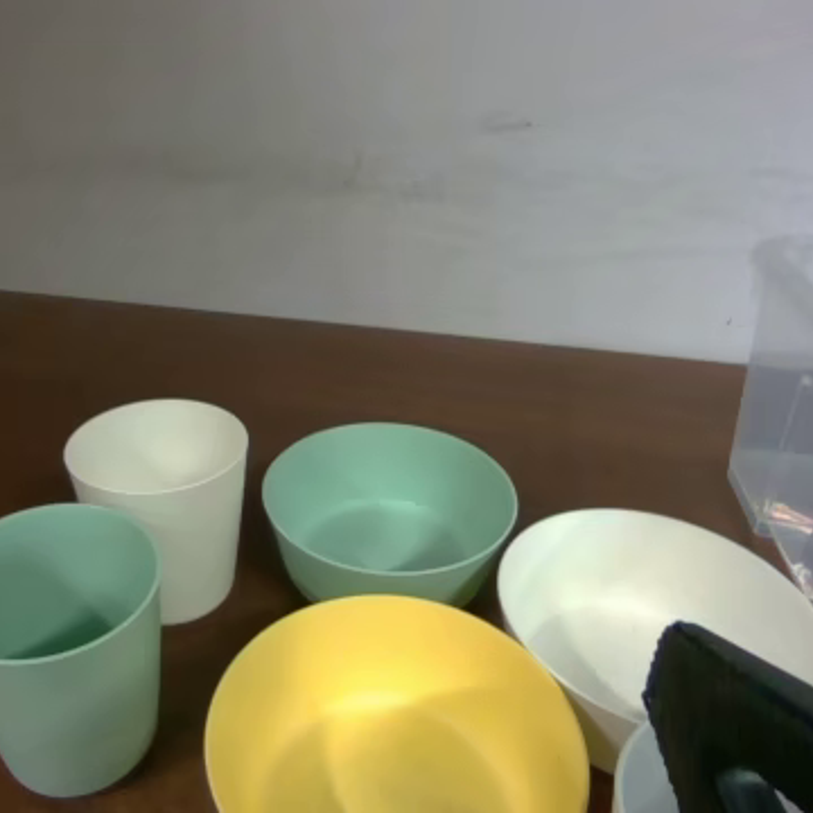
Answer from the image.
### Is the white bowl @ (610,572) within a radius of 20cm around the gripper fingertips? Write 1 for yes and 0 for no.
0

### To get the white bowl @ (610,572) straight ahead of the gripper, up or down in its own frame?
down

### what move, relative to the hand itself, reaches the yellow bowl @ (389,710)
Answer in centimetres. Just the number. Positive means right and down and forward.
3.2, 16.0, 13.5

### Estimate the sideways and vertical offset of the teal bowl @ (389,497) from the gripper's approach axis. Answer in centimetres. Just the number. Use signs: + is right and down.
4.4, 15.2

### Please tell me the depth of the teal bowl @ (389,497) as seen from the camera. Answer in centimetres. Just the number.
40.9

